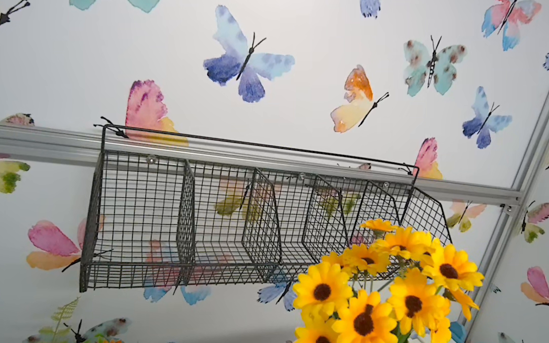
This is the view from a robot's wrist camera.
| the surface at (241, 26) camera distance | 50 centimeters |
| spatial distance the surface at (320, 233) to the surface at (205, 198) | 24 centimeters |
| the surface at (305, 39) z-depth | 54 centimeters |
